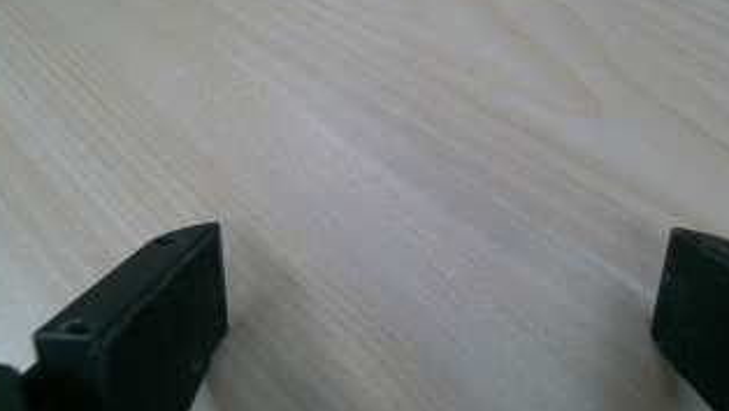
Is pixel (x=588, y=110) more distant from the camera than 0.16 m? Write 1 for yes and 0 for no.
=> 0
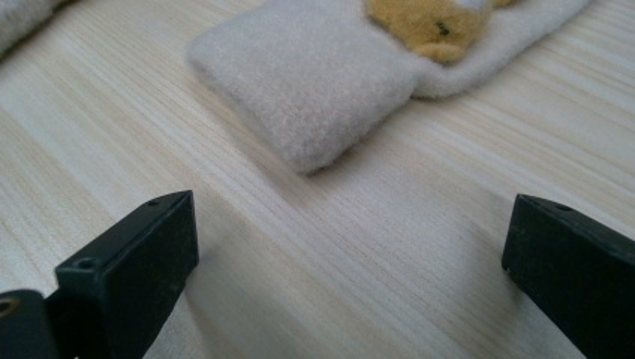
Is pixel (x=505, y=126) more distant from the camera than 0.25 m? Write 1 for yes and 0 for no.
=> 0
